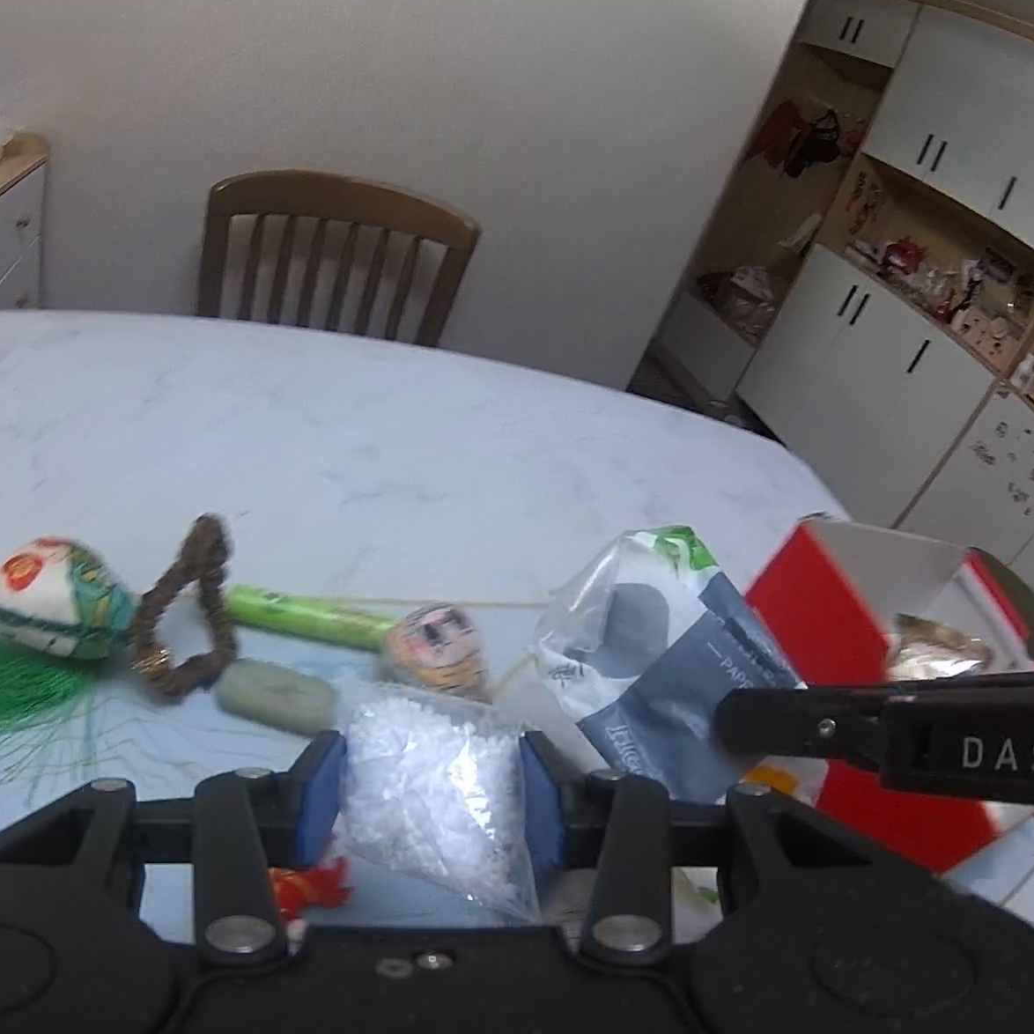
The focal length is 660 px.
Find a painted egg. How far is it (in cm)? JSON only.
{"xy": [438, 648], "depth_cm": 28.9}
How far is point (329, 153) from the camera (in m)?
0.92
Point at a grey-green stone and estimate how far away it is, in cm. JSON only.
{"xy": [275, 697], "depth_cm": 26.5}
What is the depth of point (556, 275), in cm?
120.4
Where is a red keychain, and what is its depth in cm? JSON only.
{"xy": [306, 886], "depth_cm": 21.8}
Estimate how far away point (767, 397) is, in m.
2.38
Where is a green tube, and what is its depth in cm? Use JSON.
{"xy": [310, 613], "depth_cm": 30.2}
